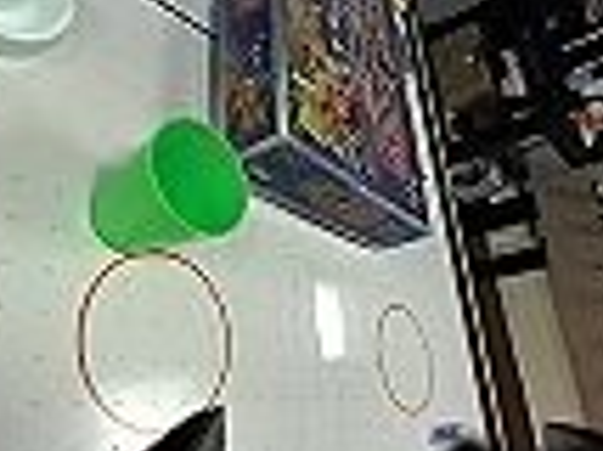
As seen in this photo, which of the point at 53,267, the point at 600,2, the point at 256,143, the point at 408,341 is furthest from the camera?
the point at 600,2

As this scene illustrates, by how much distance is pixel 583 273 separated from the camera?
2.00 meters

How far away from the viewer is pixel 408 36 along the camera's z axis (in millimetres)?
942

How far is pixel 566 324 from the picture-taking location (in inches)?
78.28

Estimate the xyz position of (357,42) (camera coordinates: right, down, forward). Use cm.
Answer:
(6.5, -21.1, 58.5)

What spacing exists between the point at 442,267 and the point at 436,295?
59 mm

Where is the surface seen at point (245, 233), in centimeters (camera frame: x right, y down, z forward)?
(-5.0, 0.7, 45.2)

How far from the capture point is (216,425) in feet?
0.37

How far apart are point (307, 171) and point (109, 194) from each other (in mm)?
174

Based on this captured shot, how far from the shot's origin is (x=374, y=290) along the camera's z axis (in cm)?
59.4

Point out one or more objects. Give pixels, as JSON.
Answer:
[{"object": "small green cup", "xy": [166, 183]}]

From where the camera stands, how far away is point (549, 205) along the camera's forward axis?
2.19 meters

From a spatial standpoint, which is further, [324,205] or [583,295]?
[583,295]

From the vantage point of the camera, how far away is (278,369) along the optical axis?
0.44 meters

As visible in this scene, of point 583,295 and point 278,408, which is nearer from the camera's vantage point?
point 278,408

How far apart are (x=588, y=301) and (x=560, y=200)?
0.44 m

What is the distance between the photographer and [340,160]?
457 millimetres

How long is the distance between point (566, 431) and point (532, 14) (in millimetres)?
2244
